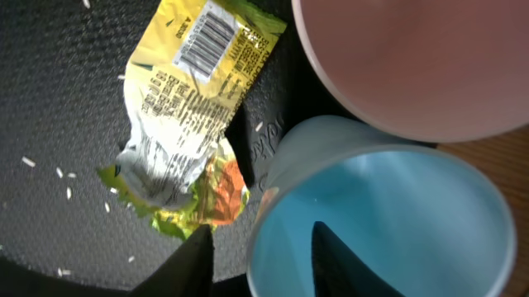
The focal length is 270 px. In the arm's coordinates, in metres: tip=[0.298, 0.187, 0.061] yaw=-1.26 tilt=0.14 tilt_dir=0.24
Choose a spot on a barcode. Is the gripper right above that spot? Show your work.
Barcode: at (202, 54)
Where the gripper would land: (261, 245)
Error right in the picture ≈ -0.025 m
Error up in the picture ≈ 0.066 m
Picture right, in the arm's axes = (cos(yaw), sin(yaw)) = (cos(-1.26), sin(-1.26)) = (0.306, -0.952)
Picture up, in the arm's axes = (-sin(yaw), cos(yaw)) = (0.952, 0.306)
Move = error right × picture right + error up × picture up = -0.025 × (0.306, -0.952) + 0.066 × (0.952, 0.306) = (0.055, 0.044) m
Goal = tip + move = (0.298, 0.187) + (0.055, 0.044) = (0.353, 0.231) m
Length of the move = √(0.055² + 0.044²) = 0.070 m
Lined up (within 0.02 m)? 0.070 ≥ 0.02, so no
